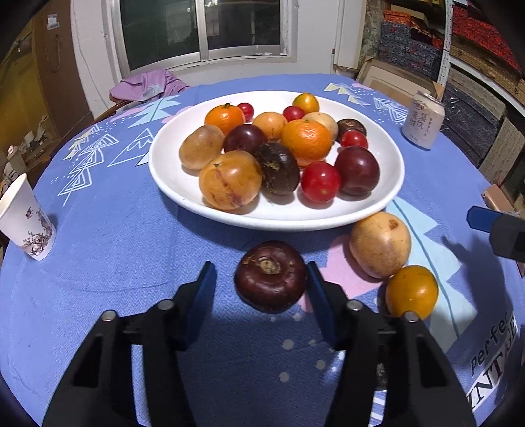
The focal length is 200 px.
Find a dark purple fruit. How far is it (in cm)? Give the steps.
Location: (270, 273)
Edge pixels: (249, 305), (293, 248)
Span in the image = sqrt((293 - 249)^2 + (305 - 248)^2) = 72 px
Physical span: about 4.2 cm
Depth = focal length * physical span / span in the image = 200 * 4.2 / 72 = 11.7 cm
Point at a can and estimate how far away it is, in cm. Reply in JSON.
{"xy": [418, 126], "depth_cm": 22.3}
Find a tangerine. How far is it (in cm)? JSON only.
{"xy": [307, 138], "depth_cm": 15.8}
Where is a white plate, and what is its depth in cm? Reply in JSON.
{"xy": [268, 212], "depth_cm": 14.7}
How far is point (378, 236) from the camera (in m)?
0.10
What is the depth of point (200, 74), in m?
0.98
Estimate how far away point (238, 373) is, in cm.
8.8
